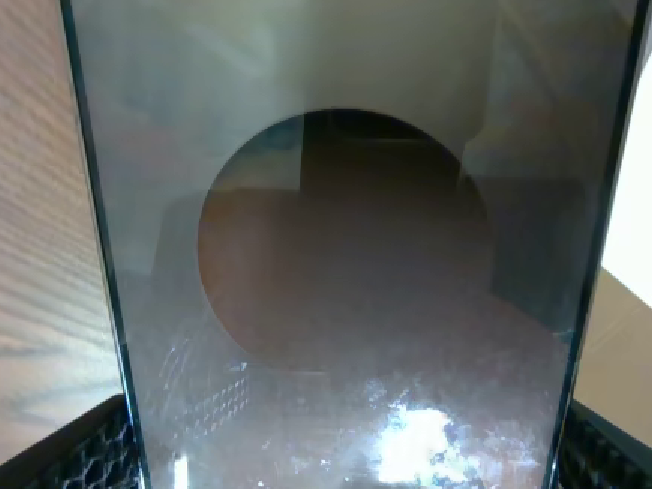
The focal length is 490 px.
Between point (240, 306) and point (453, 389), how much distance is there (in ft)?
0.129

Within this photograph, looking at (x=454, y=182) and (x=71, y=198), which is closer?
(x=454, y=182)

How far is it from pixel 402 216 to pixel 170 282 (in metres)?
0.039

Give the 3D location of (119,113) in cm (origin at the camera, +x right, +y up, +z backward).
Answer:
(-3.0, 1.9, -7.1)

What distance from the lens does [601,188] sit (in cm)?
7.1

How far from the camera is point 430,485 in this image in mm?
91

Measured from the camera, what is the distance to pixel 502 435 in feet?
0.283

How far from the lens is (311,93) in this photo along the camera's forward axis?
0.070 metres

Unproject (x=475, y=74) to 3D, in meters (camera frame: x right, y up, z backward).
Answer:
(0.021, 0.024, -0.067)

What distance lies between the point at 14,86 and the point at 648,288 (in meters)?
0.914

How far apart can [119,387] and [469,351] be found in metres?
0.312

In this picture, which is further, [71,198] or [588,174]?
[71,198]

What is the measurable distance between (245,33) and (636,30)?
0.175 ft

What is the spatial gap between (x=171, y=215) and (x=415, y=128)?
39mm

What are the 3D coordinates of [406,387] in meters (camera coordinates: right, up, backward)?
(0.014, -0.025, -0.084)

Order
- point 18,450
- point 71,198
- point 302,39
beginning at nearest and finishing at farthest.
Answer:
1. point 302,39
2. point 71,198
3. point 18,450

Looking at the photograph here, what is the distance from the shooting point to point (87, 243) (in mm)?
222

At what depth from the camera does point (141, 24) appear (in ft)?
0.220

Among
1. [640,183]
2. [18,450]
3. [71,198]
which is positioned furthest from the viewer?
[640,183]

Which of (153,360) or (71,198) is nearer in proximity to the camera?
(153,360)

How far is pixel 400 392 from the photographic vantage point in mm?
85

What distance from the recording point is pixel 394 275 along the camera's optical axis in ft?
0.256

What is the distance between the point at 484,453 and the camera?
88mm
